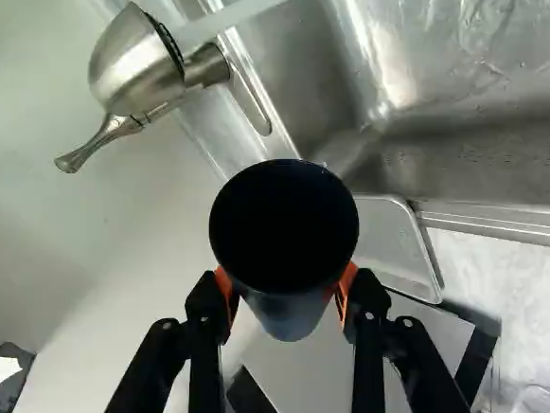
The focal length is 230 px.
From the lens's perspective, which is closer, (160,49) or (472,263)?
(160,49)

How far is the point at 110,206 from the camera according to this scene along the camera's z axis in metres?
0.399

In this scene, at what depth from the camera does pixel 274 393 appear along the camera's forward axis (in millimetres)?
385

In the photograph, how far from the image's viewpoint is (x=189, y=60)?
1.069 feet

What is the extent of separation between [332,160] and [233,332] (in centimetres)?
46.9

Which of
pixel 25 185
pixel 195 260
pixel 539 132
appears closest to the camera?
pixel 539 132

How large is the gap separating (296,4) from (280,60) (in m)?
0.091

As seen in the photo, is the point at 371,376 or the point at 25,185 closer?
the point at 371,376

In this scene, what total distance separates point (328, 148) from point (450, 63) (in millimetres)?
219

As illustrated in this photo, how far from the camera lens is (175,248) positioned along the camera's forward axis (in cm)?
46.3

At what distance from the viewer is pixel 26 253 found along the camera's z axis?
345 millimetres

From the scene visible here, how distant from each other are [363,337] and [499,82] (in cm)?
41.8

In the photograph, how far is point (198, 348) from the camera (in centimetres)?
10.6

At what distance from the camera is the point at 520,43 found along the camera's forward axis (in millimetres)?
273

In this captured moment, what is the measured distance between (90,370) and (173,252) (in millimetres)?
247

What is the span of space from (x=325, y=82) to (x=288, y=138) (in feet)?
0.408

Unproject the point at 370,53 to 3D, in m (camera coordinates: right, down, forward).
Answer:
(0.173, -0.275, 0.414)

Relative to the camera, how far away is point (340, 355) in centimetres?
38.0

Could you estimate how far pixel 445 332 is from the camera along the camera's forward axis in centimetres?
32.6

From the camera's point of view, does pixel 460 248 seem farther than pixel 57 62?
No

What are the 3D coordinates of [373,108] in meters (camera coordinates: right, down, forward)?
(0.194, -0.192, 0.448)

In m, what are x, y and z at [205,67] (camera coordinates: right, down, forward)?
(-0.098, -0.197, 0.338)

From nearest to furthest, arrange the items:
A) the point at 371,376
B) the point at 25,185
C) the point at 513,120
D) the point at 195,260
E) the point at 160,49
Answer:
the point at 371,376
the point at 160,49
the point at 513,120
the point at 25,185
the point at 195,260
